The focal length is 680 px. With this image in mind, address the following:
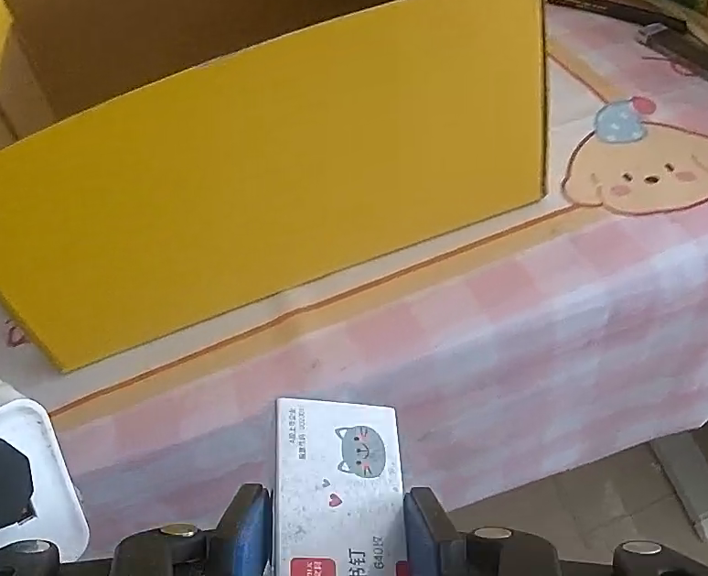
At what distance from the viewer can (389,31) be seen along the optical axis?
219 millimetres

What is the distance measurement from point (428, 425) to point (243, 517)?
19.1 centimetres

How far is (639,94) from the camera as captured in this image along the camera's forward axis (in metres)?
0.345

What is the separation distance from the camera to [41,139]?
0.204 meters

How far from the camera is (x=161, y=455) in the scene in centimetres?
25.7

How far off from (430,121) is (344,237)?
61mm

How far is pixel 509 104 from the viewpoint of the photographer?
0.845 feet

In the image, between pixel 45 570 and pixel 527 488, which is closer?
pixel 45 570

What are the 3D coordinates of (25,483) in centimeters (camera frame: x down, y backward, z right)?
(3.7, -11.9, -6.4)

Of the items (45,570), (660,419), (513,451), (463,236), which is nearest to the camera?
(45,570)

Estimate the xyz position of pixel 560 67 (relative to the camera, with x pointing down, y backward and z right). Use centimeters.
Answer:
(-12.9, -37.2, 12.0)

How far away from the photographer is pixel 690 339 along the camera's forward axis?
12.29 inches

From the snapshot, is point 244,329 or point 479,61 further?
point 244,329

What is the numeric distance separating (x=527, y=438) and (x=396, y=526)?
8.77 inches

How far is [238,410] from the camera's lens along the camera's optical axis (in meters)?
0.261

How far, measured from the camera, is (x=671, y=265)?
0.272m

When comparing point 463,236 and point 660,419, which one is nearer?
point 463,236

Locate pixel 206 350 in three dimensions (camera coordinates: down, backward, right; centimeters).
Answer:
(2.6, -28.0, -6.2)

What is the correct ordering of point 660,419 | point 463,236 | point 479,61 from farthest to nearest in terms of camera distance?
point 660,419 > point 463,236 > point 479,61

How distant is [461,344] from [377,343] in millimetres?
33

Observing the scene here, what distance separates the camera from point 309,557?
12.1 centimetres

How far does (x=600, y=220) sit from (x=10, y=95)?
299mm

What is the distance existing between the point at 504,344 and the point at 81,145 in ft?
0.574
